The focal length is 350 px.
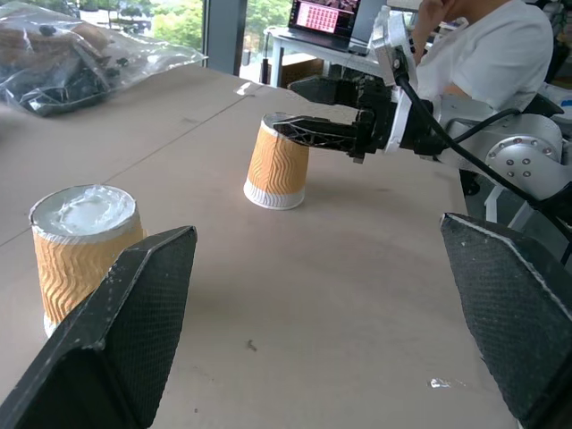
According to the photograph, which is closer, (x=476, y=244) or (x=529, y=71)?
(x=476, y=244)

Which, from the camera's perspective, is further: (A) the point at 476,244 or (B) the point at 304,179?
(B) the point at 304,179

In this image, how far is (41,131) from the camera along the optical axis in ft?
1.370

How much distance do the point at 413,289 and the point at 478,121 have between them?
0.499 feet

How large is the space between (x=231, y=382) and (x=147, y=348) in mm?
165

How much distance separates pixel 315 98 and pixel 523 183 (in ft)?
0.683

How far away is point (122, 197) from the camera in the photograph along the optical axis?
0.211 meters

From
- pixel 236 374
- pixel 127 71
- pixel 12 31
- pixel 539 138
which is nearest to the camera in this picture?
pixel 236 374

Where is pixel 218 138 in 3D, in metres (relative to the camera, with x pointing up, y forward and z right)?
(0.109, 0.487, -0.095)

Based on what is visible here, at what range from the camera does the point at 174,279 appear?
8.4 cm

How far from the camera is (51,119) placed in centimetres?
44.6

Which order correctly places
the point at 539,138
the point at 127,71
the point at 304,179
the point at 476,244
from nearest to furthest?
the point at 476,244, the point at 539,138, the point at 304,179, the point at 127,71

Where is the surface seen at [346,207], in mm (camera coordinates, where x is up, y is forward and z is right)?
(10, 403, 68)

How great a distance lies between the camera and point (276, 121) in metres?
0.323

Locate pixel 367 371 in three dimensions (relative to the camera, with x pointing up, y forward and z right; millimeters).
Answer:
(-105, 237, 55)

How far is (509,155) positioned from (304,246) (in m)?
0.191

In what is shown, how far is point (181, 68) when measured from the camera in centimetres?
72.3

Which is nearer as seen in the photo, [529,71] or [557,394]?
[557,394]

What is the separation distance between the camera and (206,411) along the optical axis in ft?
0.646

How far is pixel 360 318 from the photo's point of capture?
0.274 meters

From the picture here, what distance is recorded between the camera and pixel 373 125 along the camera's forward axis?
12.06 inches

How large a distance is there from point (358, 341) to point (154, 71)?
0.560m

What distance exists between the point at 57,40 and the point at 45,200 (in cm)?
41.1
